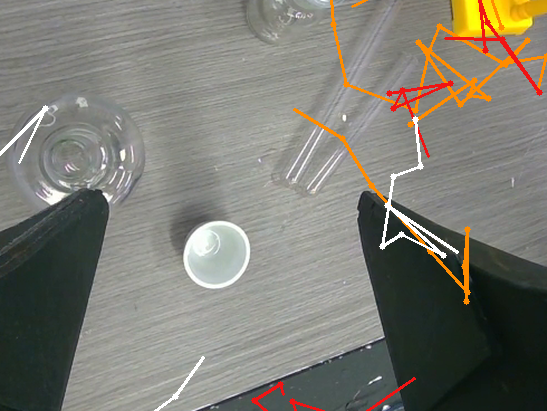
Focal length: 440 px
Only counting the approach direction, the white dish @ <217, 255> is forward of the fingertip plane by 2 in.
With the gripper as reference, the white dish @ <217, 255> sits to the left.
